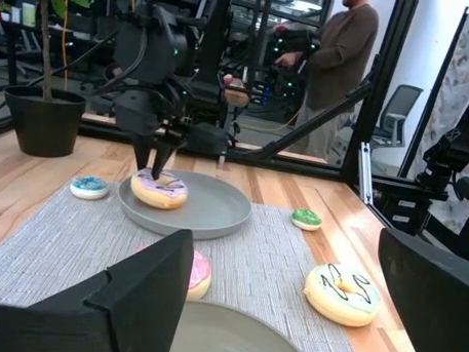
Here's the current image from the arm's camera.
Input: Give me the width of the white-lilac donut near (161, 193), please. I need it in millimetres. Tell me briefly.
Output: To fit around the white-lilac donut near (161, 193), the fingers should spread 79 mm.
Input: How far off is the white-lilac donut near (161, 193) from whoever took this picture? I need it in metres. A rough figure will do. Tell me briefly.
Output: In this image, the depth of the white-lilac donut near (161, 193) is roughly 0.46 m.
